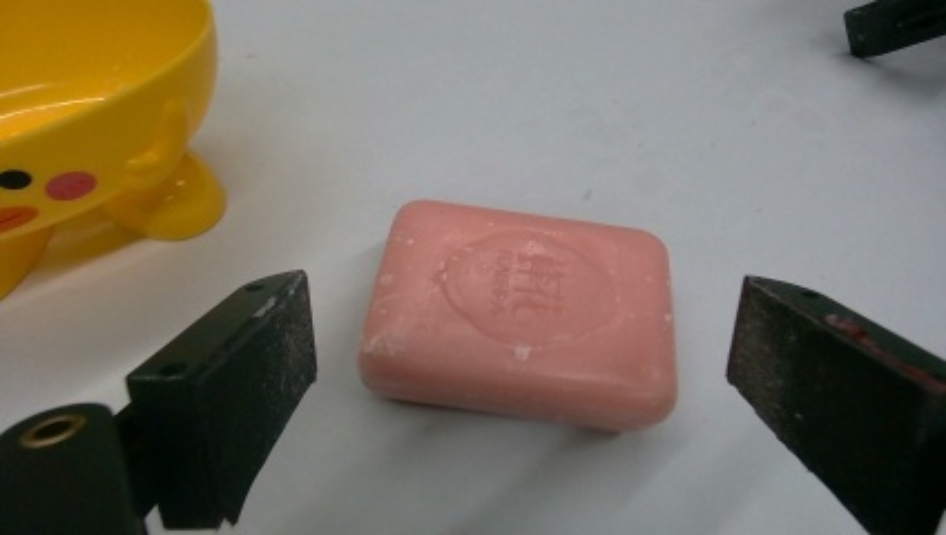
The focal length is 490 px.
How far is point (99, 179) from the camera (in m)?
0.117
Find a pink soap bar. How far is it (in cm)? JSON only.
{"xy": [520, 322], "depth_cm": 11.5}
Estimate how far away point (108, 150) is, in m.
0.113
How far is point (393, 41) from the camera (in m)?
0.217
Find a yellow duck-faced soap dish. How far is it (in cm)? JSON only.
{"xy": [105, 61], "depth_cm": 14.7}
